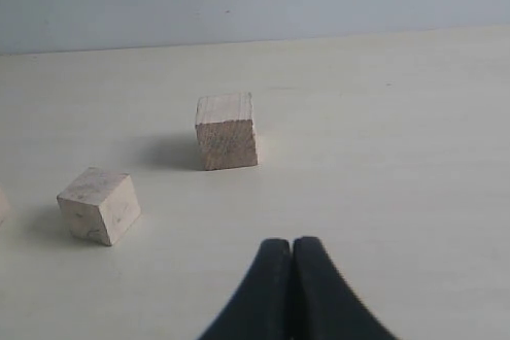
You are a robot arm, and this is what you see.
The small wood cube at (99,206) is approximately 6.2 centimetres in width.
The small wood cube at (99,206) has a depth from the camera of 36.3 centimetres.
